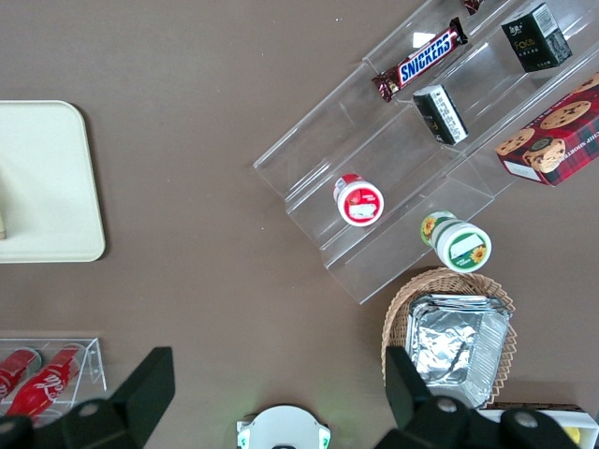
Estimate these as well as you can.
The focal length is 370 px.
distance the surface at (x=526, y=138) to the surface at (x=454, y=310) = 11 in.
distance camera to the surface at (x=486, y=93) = 22 in.
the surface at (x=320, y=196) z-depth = 23 in.
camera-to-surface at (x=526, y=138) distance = 18 in.
